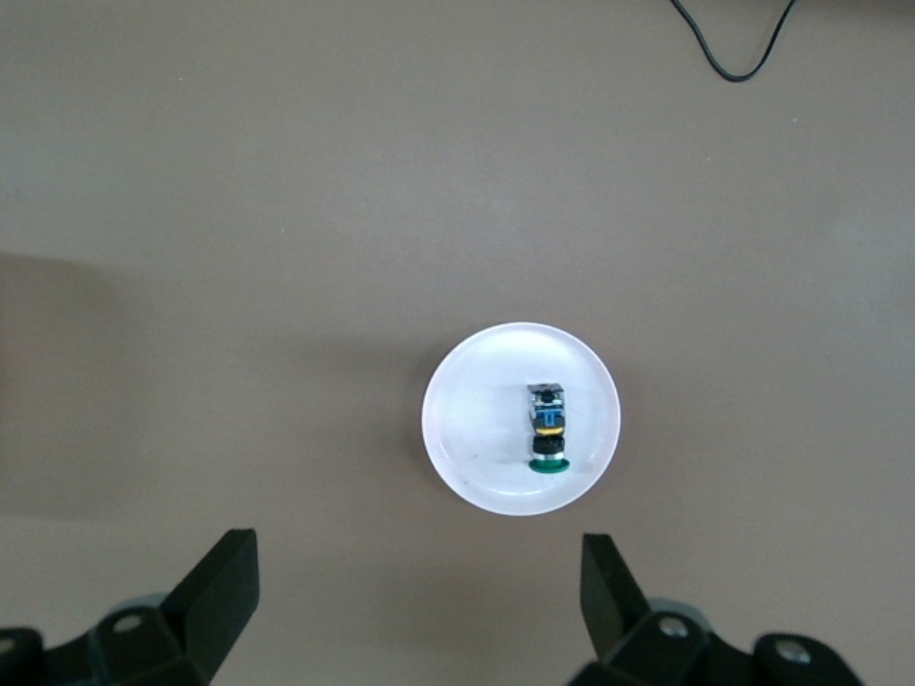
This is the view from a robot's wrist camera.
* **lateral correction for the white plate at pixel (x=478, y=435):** right
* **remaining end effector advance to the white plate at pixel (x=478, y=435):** 361 millimeters
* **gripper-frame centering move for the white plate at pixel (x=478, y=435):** 31 millimeters right, then 69 millimeters down
